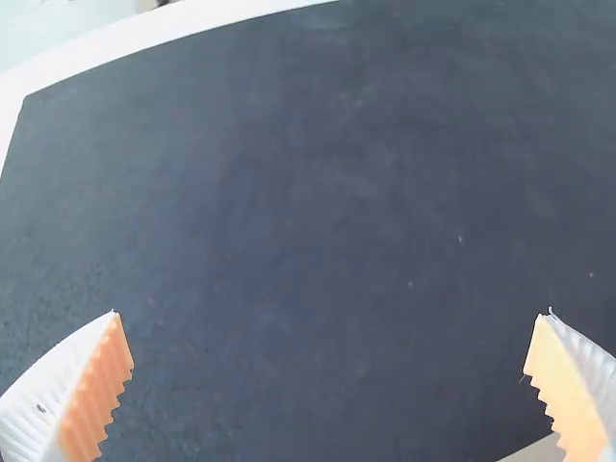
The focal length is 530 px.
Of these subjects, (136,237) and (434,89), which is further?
(434,89)

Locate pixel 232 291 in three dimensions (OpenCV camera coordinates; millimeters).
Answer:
(-81, 41, 426)

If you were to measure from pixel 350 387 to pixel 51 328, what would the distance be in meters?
0.275

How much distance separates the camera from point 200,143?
1.766ft

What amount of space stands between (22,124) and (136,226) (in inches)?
13.00

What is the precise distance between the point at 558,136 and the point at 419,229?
0.200 meters

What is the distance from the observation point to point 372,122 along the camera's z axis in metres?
0.533

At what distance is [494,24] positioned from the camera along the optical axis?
641 mm

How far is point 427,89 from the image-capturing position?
560 millimetres

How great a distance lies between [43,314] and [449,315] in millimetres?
362

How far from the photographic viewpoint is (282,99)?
0.569 m

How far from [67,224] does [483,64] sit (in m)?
0.506

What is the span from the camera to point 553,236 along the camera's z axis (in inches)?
16.88

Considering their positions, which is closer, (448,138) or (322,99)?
(448,138)

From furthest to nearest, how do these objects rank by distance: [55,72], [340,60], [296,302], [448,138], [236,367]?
[55,72] > [340,60] > [448,138] > [296,302] > [236,367]

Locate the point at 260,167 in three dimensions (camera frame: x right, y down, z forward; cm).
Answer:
(-6.9, -7.0, 50.8)

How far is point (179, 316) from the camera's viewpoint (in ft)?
1.364

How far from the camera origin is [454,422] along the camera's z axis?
1.130ft

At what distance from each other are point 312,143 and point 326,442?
0.294 m

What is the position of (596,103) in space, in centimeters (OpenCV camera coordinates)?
(31.0, -16.1, 53.1)

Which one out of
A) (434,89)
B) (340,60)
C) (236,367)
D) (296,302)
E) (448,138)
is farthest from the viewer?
(340,60)

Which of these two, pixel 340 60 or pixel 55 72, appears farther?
pixel 55 72

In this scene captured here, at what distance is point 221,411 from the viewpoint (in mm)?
365
